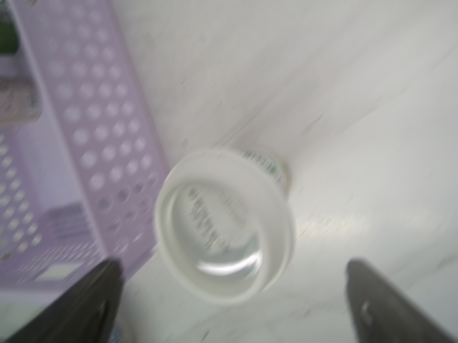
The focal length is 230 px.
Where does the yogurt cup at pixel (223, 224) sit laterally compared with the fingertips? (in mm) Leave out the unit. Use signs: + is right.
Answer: -6
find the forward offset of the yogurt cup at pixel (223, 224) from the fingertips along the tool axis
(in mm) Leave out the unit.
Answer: 24
